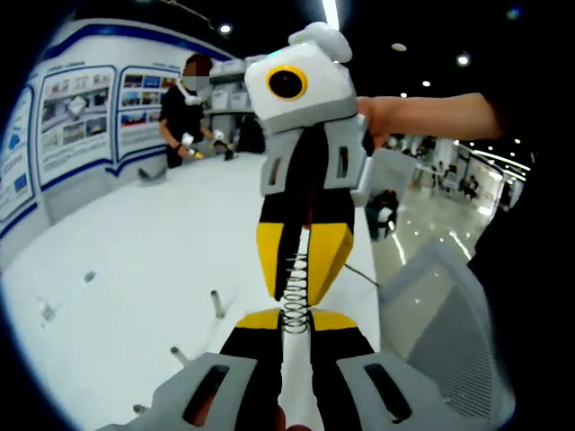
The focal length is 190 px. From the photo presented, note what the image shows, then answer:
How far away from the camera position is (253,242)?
0.464 meters

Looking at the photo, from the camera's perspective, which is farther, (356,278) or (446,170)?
(446,170)

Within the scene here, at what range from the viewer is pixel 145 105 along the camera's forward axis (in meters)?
1.433

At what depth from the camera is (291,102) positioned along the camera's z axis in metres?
0.114

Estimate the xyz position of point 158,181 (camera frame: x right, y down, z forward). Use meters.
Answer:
(-0.680, -0.196, 0.797)

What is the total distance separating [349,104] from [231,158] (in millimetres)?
1443

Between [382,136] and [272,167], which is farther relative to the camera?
[382,136]

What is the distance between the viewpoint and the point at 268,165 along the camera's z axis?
14.2 centimetres

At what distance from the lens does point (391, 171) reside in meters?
1.160

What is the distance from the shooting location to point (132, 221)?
0.465m

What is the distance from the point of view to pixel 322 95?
0.106 m

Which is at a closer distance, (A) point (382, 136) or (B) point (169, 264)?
(A) point (382, 136)

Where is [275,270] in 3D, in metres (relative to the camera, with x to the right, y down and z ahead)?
(-0.009, 0.030, 0.110)

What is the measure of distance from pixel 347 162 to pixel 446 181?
230.51 inches

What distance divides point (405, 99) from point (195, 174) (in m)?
1.059

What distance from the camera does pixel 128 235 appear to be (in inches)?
15.74

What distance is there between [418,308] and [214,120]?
338.2cm
